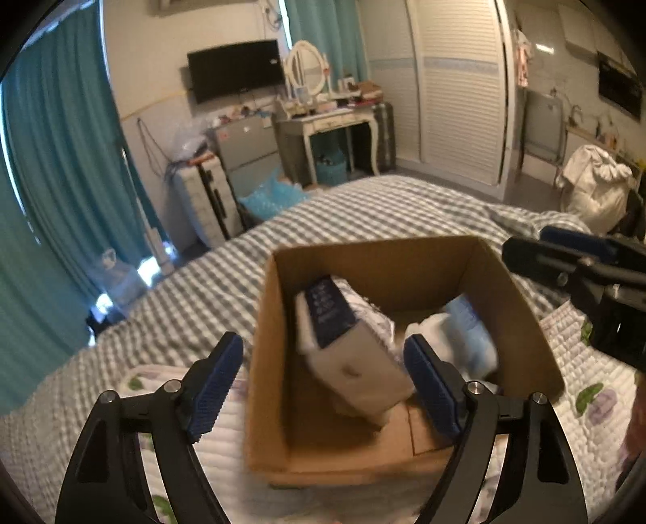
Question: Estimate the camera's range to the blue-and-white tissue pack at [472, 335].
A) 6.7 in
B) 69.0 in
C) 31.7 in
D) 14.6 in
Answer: A

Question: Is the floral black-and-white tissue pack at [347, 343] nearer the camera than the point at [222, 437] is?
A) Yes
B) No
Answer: A

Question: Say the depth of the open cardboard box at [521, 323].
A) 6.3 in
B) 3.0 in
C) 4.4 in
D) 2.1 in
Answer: A

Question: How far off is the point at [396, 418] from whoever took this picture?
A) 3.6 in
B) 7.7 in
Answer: B

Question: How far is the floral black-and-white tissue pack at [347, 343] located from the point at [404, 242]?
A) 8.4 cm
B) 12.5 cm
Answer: B

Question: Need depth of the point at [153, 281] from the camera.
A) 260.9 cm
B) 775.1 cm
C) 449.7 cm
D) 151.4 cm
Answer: D

